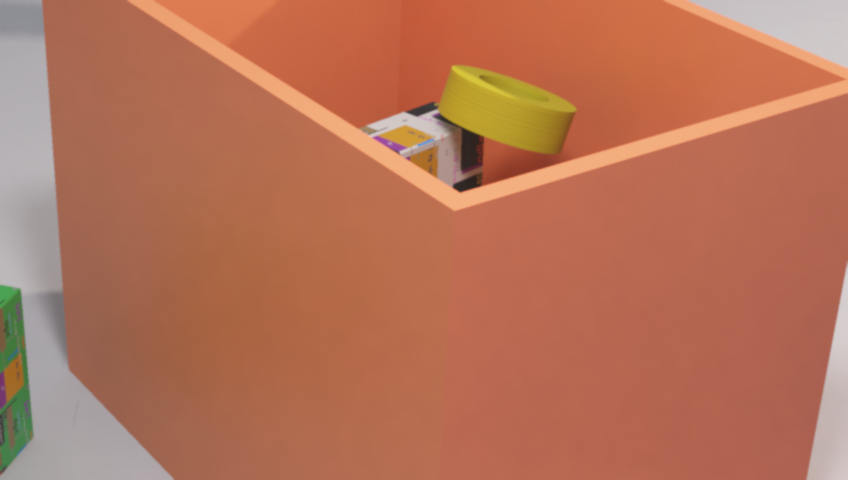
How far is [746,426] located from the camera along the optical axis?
0.644 m

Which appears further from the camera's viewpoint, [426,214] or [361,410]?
[361,410]

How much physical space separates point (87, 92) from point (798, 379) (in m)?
0.324

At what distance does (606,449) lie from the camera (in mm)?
593

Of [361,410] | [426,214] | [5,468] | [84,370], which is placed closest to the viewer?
[426,214]

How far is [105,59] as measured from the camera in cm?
67.8

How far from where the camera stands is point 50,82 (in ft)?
2.406

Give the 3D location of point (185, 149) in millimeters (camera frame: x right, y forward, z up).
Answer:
(-94, 637, 36)

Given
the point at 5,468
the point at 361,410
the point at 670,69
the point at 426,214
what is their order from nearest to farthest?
the point at 426,214
the point at 361,410
the point at 670,69
the point at 5,468

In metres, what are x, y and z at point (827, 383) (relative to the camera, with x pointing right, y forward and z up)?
(0.206, 0.827, -0.073)

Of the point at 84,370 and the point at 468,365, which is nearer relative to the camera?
the point at 468,365

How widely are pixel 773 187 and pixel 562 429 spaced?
117mm

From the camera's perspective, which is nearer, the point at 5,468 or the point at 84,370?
the point at 5,468

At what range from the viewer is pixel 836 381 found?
82.9cm

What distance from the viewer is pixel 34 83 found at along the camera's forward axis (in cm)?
112.5

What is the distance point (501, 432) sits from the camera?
1.813 feet

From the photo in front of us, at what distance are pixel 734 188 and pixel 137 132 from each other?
0.817ft

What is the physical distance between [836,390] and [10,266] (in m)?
0.449

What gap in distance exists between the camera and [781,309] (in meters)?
0.625

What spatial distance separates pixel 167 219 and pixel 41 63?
53.1 cm

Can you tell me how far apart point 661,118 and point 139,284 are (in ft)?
0.779

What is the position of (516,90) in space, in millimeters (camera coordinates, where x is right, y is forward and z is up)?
(41, 711, 66)

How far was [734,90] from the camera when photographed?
0.653 m
